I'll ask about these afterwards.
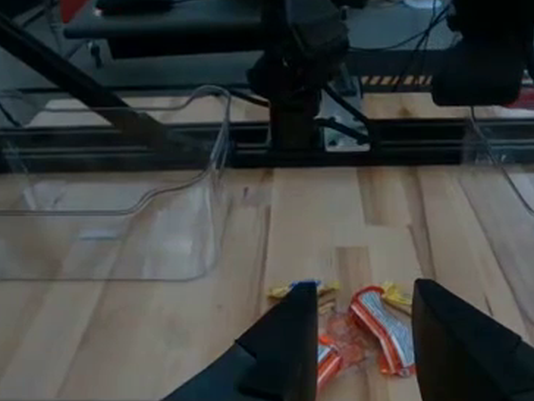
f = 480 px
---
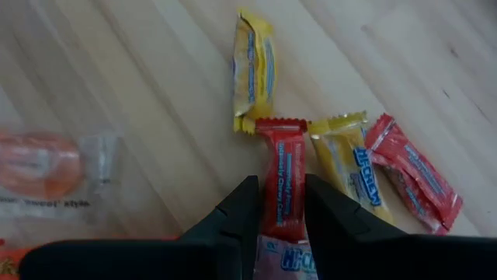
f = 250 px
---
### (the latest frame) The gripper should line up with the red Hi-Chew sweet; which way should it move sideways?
right

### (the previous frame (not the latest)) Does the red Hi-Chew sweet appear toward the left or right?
right

